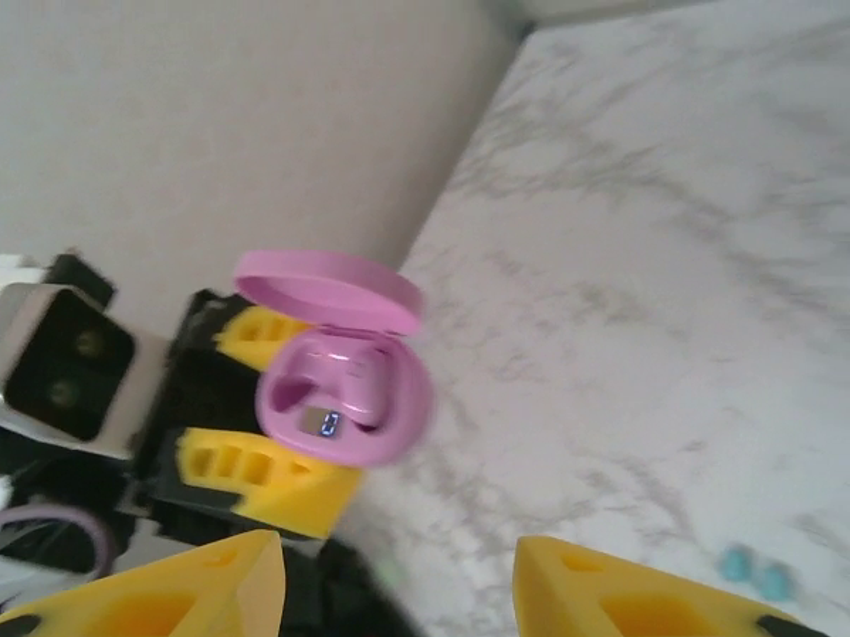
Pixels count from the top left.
The lid @ column 318, row 287 is positioned to the gripper's left.
